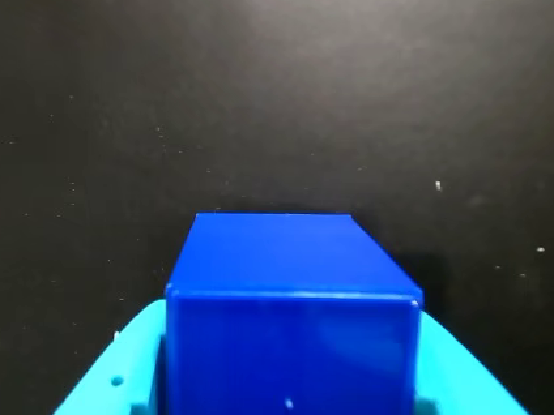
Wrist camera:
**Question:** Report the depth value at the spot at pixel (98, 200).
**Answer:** 15 cm.

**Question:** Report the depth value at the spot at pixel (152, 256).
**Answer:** 15 cm.

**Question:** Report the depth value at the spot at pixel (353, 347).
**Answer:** 9 cm.

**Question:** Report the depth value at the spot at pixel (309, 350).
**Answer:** 9 cm.

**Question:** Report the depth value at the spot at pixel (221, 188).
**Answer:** 15 cm.

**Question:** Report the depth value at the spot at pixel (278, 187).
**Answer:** 15 cm.

